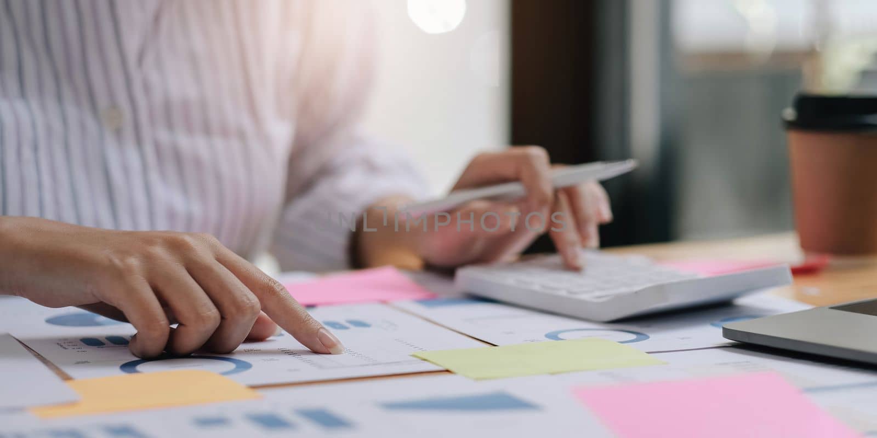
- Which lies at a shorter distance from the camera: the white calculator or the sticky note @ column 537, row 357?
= sticky note
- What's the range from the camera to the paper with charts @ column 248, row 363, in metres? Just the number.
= 0.576
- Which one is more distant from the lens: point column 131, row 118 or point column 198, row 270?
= point column 131, row 118
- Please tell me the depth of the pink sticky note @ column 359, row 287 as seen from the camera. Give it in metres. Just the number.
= 0.789
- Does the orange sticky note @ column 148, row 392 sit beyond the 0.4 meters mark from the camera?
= Yes.
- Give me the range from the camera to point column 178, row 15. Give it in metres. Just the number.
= 0.938
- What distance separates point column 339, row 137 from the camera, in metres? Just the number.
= 1.055
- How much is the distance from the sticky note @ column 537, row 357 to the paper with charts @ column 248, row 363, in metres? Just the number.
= 0.128
